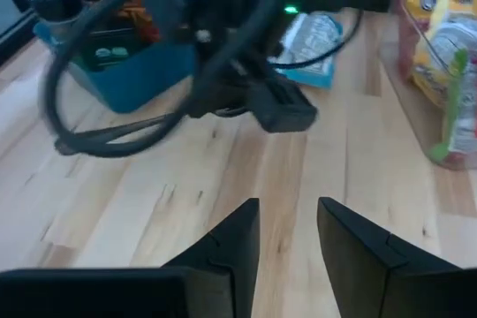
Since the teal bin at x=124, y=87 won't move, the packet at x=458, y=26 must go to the left in the image to meet it.
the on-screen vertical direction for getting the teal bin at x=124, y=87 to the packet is up
